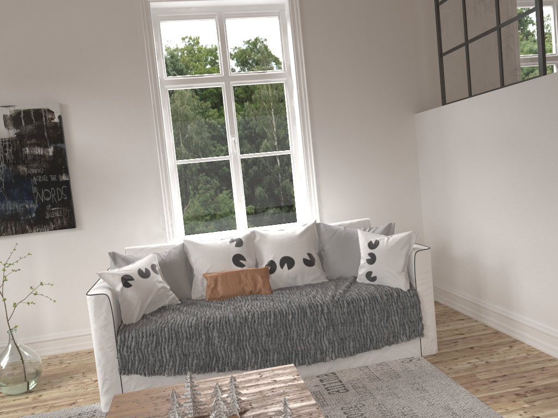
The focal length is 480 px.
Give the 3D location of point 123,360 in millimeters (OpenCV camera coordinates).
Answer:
(-808, 791, 2518)

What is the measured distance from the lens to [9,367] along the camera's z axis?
2825mm

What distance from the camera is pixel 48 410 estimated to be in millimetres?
2637

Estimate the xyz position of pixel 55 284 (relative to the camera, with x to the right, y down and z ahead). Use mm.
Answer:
(-1635, 553, 3541)

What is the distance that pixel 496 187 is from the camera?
304 cm

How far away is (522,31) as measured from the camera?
283 cm

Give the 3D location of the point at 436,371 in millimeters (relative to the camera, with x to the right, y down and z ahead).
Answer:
(858, 885, 2629)

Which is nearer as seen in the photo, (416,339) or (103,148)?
(416,339)

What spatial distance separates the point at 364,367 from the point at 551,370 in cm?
97

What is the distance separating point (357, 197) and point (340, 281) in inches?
41.6

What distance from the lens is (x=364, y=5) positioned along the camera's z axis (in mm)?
3862

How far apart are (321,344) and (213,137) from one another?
6.41 ft

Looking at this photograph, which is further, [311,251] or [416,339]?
[311,251]

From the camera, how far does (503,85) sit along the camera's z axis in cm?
305

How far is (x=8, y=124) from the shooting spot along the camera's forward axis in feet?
11.1

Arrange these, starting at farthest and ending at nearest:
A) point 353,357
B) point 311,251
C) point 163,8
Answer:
point 163,8
point 311,251
point 353,357

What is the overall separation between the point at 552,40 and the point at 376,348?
347 cm

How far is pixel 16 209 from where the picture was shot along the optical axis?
11.3ft

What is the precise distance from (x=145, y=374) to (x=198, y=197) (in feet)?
5.50

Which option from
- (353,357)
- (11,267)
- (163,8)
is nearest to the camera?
(353,357)

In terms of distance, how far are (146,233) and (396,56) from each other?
2435mm

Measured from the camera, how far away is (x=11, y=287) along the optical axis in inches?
137
